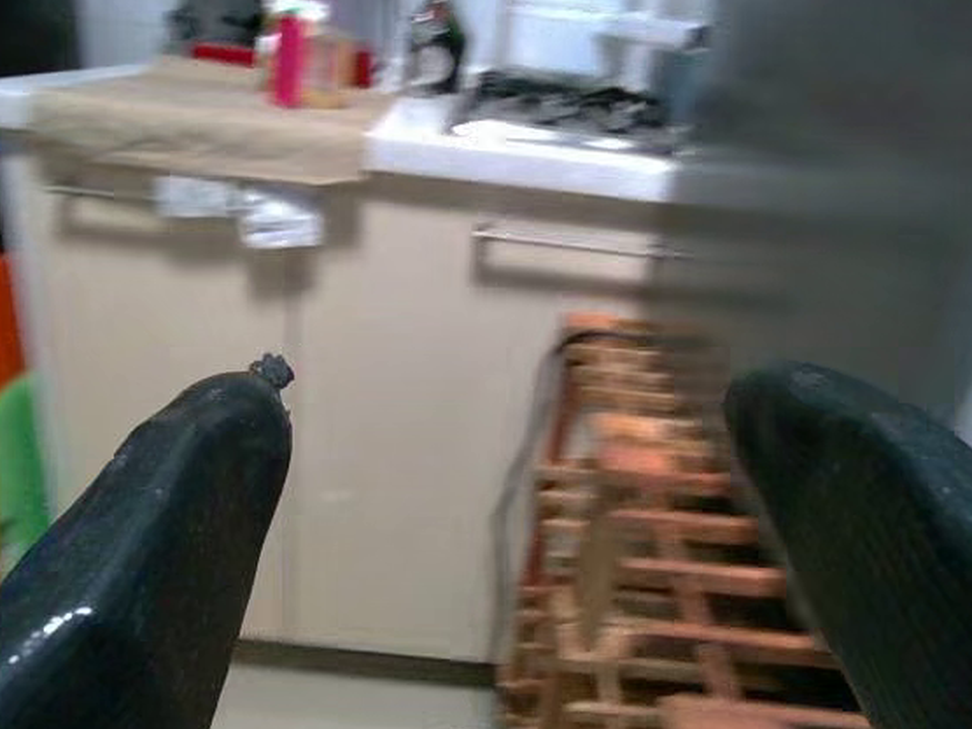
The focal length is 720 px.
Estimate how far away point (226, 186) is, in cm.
67.9
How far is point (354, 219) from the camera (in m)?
0.715
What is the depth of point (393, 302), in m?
0.750
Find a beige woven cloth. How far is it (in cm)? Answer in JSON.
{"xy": [198, 118], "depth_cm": 66.5}
